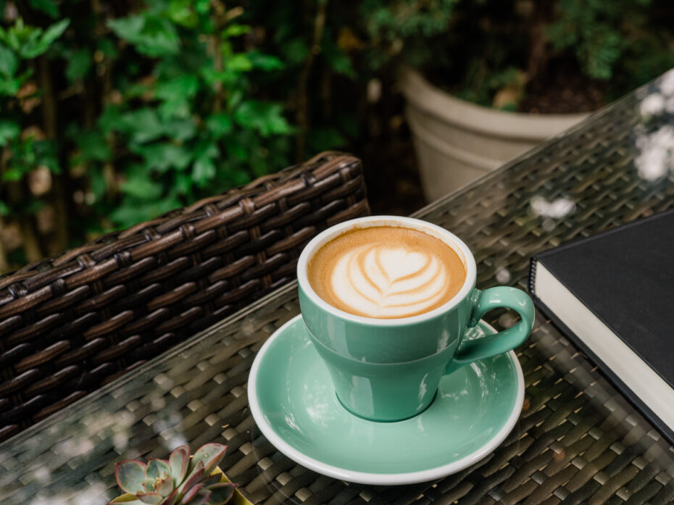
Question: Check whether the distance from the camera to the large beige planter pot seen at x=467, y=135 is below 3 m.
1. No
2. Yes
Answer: 2. Yes

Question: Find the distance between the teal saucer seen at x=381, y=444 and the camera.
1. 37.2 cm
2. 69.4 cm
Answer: 2. 69.4 cm

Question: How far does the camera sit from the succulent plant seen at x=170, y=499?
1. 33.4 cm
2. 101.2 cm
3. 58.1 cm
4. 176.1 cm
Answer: 3. 58.1 cm

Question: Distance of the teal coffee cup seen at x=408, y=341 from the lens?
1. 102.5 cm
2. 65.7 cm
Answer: 2. 65.7 cm

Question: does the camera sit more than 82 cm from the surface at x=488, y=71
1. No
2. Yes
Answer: 2. Yes

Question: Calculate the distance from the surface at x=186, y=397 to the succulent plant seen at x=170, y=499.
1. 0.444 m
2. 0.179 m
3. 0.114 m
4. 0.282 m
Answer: 2. 0.179 m

